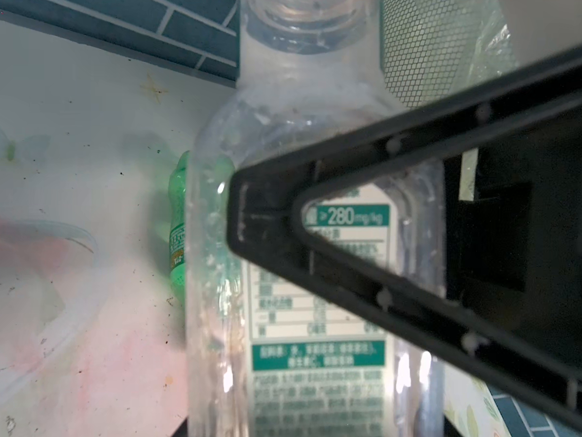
**If a line-scan sensor read this frame column by column starting from the left edge, which would it capture first, the bottle at (174, 260) or the green label at (293, 358)?**
the bottle

**Suppose two grippers wait at opposite side edges of the image. Which one, left or right, has the shorter reach to the bottle at (174, 260)?**
left

